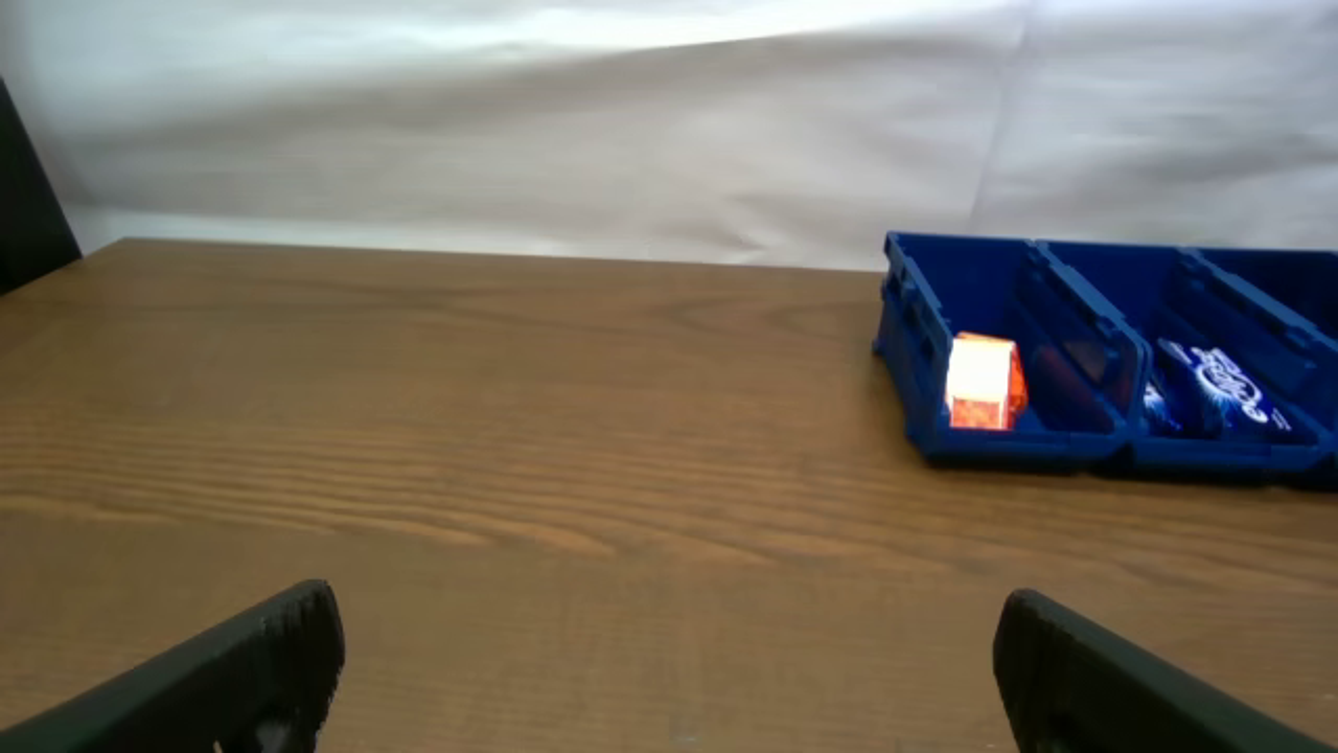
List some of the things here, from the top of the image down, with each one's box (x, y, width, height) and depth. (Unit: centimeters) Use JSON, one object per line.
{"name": "blue plastic bin", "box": [874, 234, 267, 237], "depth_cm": 37.5}
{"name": "blue plastic bin", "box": [1041, 243, 289, 234], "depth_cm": 44.4}
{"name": "blue plastic bin", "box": [1200, 249, 138, 236], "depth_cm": 44.5}
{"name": "orange and white box", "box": [945, 333, 84, 98], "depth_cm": 37.2}
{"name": "blue snack package", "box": [1154, 339, 140, 102], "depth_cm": 36.6}

